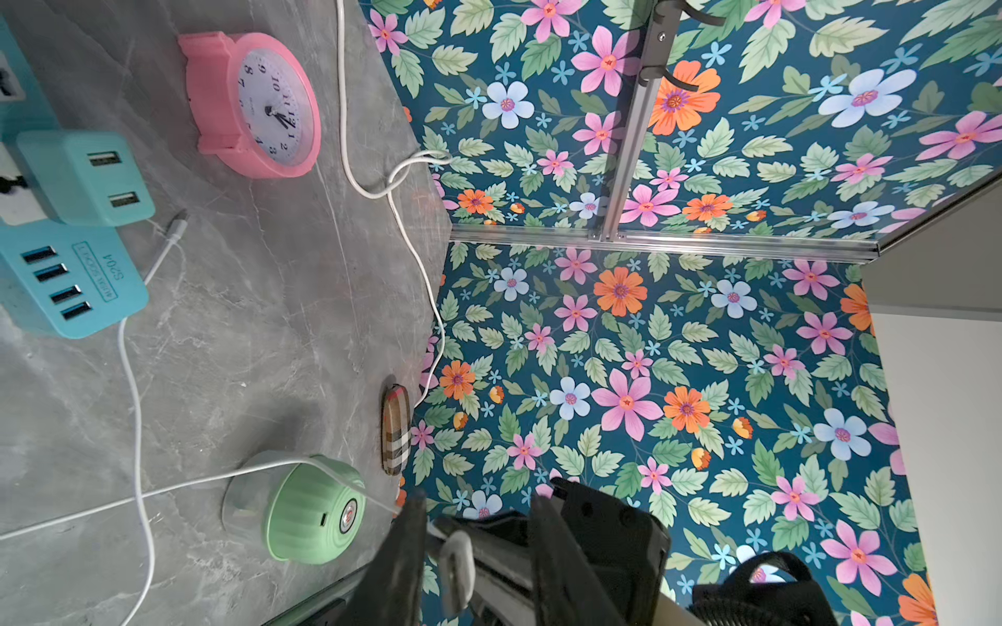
Turning the picture 90 degrees clockwise into portrait, which half would hold the pink clock, the bottom or top? Answer: top
Would someone who claims the pink clock lies left of the image centre be mistaken? Answer: no
If the two were slid sideways, each keeping its distance from the camera, until they overlapped in the picture, which of the teal cube adapter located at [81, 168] or the pink clock would be on top? Answer: the teal cube adapter
If a curtain were drawn across the photo starting from the right edge, would the teal cube adapter be hidden before the centre is? Answer: no
